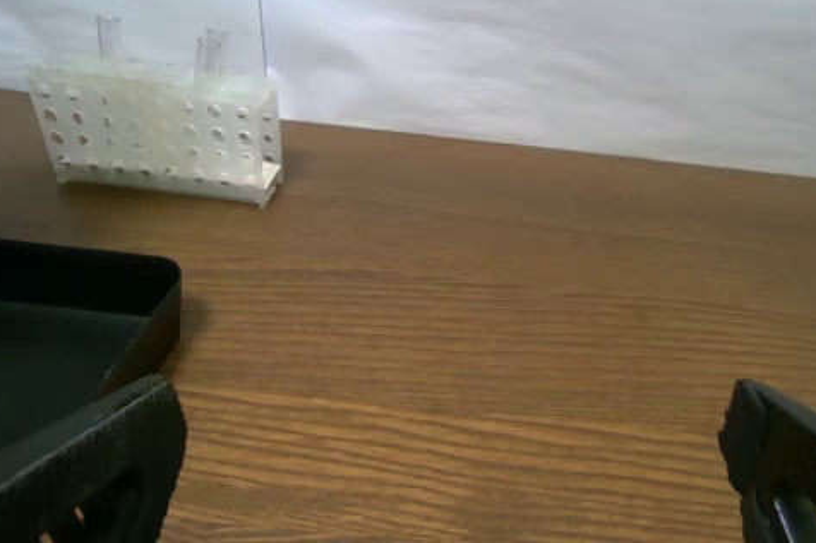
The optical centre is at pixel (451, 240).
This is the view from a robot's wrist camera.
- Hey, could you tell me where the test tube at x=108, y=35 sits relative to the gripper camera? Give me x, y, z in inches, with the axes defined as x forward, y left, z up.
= (22.7, 13.9, 8.3)
